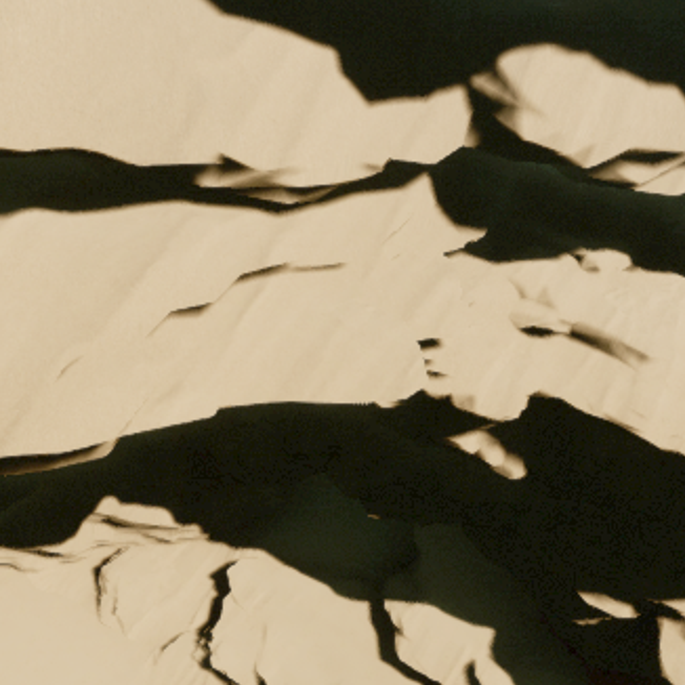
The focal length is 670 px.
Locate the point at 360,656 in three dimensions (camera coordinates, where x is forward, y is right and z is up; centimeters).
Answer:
(1691, 48, -838)

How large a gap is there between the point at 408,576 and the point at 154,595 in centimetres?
731

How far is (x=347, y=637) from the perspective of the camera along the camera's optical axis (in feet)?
57.1

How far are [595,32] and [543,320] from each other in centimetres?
423

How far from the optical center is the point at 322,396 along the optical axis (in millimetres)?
8483

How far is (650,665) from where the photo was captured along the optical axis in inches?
589

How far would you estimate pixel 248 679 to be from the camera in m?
16.1

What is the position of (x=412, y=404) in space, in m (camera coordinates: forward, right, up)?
(11.60, 1.21, -1.14)

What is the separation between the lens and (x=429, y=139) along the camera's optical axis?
996cm

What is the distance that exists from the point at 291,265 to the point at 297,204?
0.92 metres

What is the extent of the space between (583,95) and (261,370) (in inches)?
222

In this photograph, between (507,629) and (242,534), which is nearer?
(507,629)

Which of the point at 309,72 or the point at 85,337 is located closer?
the point at 85,337

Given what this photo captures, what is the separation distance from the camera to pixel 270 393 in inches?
334

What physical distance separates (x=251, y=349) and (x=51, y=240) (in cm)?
269

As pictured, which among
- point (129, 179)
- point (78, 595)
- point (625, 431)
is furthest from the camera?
point (78, 595)

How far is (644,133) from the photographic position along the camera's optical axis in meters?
10.3

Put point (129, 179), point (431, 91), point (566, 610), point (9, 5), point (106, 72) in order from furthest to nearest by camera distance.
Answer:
point (566, 610) → point (431, 91) → point (129, 179) → point (106, 72) → point (9, 5)

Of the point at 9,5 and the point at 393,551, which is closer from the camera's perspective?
the point at 9,5

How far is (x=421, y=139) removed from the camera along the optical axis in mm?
9871

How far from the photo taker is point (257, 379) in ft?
28.1

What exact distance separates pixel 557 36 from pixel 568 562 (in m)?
10.5

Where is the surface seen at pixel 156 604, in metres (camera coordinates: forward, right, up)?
(18.10, -5.27, -7.46)
